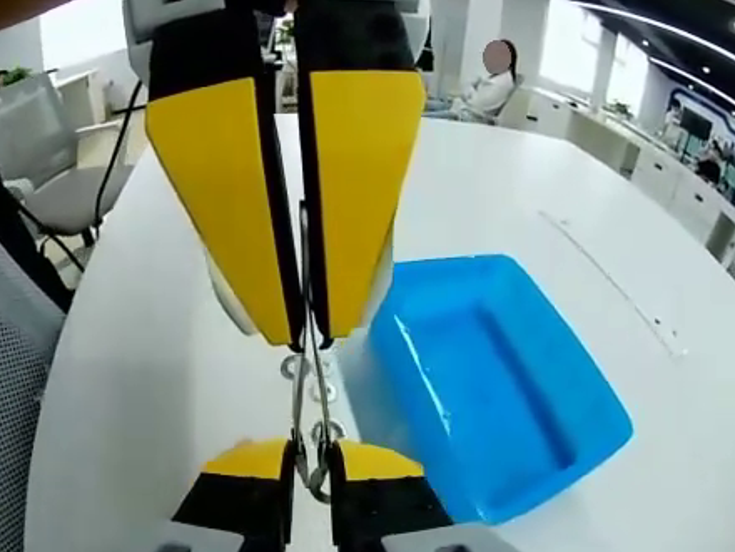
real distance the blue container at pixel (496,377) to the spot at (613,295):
23.3 centimeters
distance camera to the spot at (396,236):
36.3 centimeters
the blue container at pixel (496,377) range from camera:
23.5 centimeters
